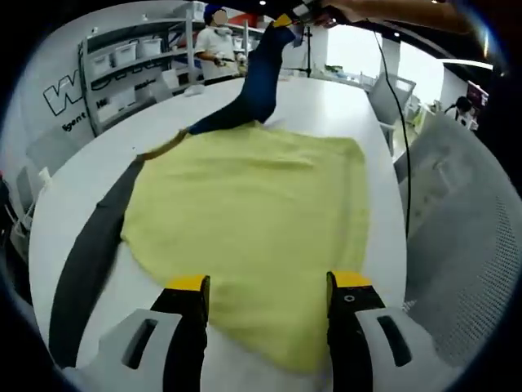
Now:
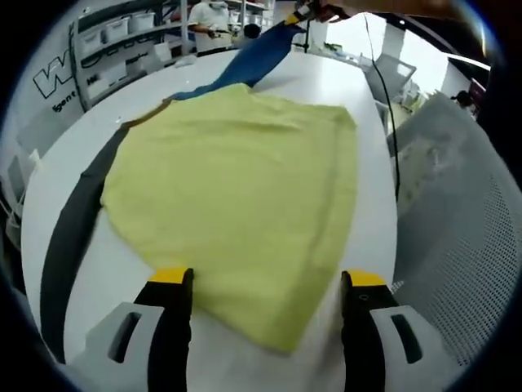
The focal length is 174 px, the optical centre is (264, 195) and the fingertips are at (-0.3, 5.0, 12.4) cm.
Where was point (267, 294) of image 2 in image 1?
[283, 321]
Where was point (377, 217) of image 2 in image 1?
[388, 246]
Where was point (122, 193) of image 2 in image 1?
[143, 229]
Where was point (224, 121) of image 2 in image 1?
[240, 159]
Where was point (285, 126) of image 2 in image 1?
[297, 163]
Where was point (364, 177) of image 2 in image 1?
[374, 209]
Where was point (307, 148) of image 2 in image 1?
[321, 185]
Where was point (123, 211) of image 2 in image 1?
[144, 246]
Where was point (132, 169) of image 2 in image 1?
[151, 205]
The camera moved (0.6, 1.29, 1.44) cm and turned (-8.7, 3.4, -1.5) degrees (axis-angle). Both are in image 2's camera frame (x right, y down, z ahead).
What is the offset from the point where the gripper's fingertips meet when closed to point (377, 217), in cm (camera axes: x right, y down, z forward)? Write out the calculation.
Match in image 1: (388, 246)
Lens distortion: too large to triangulate
Depth ≈ 15.6 cm
Right of the camera ≈ 12.0 cm
Down from the camera ≈ 2.4 cm
Offset = (right, down, depth) − fingertips = (12.0, 2.4, 15.6) − (-0.3, 5.0, 12.4) = (12.3, -2.6, 3.2) cm
Between the fingers? no
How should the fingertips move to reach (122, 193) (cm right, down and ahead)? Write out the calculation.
Match in image 1: (143, 229)
Lens distortion: too large to triangulate
Depth ≈ 14.7 cm
Right of the camera ≈ -15.9 cm
Down from the camera ≈ -0.2 cm
Offset = (right, down, depth) − fingertips = (-15.9, -0.2, 14.7) − (-0.3, 5.0, 12.4) = (-15.6, -5.2, 2.3) cm
Between the fingers? no
